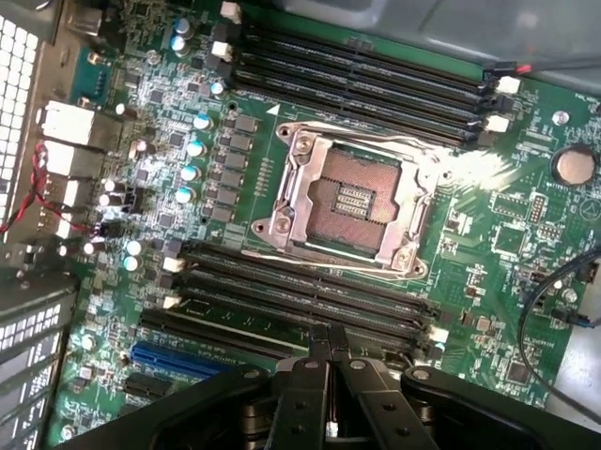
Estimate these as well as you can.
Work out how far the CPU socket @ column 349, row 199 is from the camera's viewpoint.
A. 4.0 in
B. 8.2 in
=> B. 8.2 in
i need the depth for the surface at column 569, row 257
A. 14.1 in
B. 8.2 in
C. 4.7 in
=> B. 8.2 in
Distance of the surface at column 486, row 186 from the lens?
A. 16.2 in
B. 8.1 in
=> B. 8.1 in
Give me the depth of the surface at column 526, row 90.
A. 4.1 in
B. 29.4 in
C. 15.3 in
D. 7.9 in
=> D. 7.9 in
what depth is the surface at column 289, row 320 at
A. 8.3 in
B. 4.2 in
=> A. 8.3 in
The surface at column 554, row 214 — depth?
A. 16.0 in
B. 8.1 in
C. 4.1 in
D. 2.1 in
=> B. 8.1 in
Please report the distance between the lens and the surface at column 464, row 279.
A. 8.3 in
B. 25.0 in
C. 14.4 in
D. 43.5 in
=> A. 8.3 in
